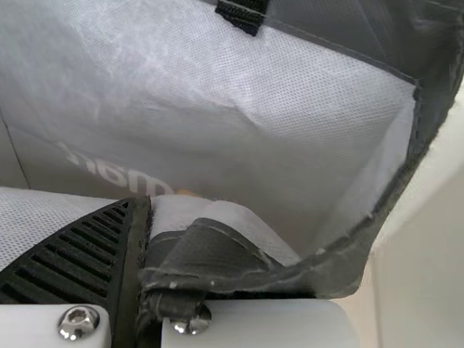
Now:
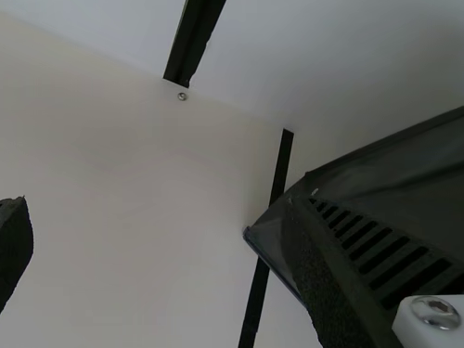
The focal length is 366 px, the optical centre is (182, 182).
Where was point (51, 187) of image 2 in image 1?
out of view
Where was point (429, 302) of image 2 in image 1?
on the gripper
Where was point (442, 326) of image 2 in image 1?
on the gripper
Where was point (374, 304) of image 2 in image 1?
on the gripper
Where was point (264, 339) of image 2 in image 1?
out of view
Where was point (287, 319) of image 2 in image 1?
out of view
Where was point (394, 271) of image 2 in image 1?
on the gripper
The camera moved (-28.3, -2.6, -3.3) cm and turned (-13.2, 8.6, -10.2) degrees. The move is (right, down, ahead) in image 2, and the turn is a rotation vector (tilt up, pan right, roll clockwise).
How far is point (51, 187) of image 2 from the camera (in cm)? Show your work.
Same point in image 1: out of view, so can't triangulate
Depth ≈ 42.5 cm
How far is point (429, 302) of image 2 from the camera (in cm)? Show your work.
Same point in image 1: it moves with the camera, so can't triangulate
Depth ≈ 6.1 cm
